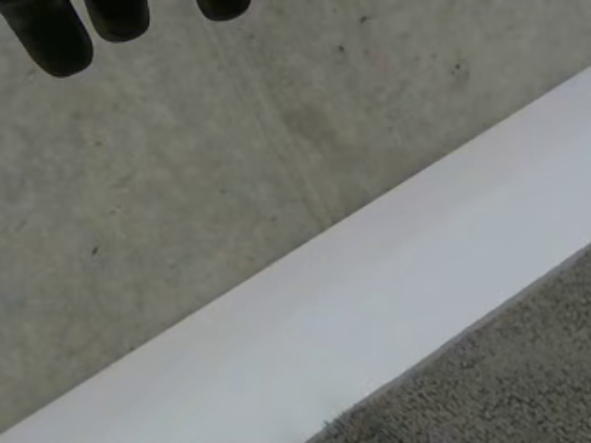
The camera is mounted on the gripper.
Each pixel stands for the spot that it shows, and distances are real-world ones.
Measured point to point, the spot at pixel (32, 308) and the spot at pixel (489, 70) are 53.1 cm apart.
The spot at pixel (385, 198) lies at roughly 70.5 cm from the camera.
The distance separating the spot at pixel (68, 297) and the spot at pixel (385, 198) is roughly 32.2 cm.
